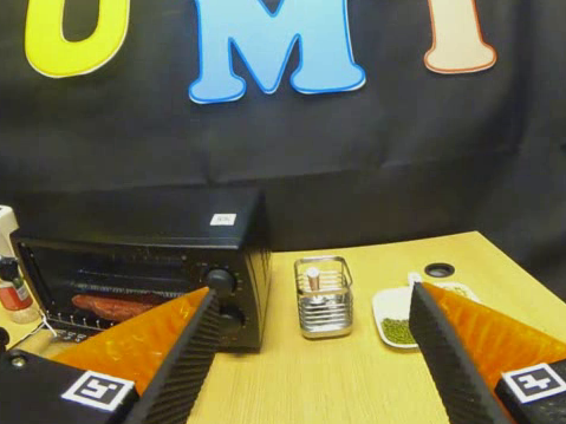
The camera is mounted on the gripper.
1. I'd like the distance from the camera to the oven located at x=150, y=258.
42.2 cm
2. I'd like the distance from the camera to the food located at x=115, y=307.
45.5 cm
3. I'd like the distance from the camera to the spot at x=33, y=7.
62.1 cm
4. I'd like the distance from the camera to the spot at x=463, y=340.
10.2 cm
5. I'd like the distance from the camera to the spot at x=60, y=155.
74.7 cm
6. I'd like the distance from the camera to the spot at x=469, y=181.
71.6 cm
